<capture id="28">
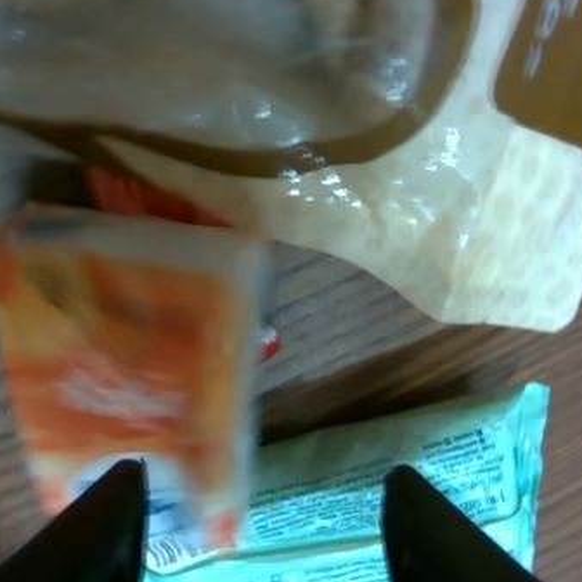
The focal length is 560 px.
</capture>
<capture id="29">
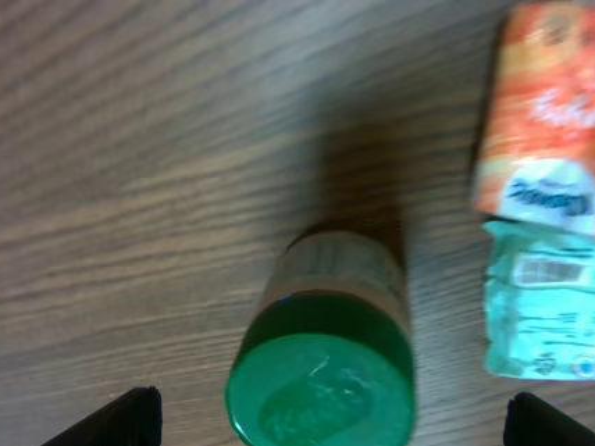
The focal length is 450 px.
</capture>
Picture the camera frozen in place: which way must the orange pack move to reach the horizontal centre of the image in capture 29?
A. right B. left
B

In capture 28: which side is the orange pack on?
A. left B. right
A

